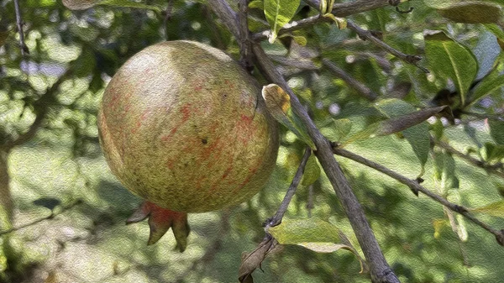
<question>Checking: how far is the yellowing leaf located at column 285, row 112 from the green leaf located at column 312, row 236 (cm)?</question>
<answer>5.6</answer>
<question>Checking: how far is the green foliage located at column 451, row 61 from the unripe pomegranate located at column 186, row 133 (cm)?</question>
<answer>14.7</answer>
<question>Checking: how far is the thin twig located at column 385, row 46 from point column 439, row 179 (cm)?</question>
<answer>16.8</answer>
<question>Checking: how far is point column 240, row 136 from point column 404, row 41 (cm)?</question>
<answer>17.7</answer>
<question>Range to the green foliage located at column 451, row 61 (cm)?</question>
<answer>49.9</answer>
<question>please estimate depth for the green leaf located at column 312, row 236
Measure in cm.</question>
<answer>39.4</answer>
